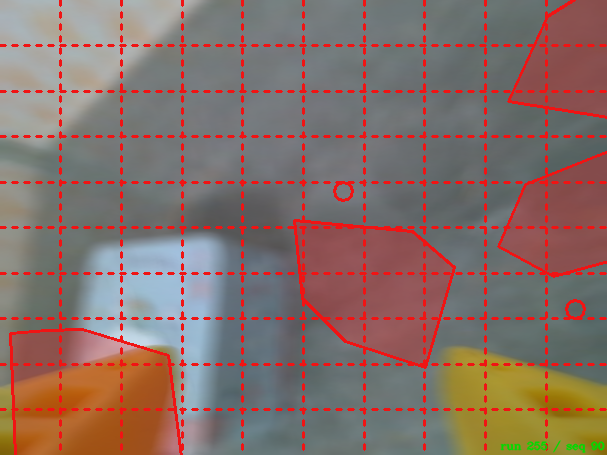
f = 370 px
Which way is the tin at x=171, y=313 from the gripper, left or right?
Left.

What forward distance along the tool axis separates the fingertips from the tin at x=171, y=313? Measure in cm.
12.2 cm.

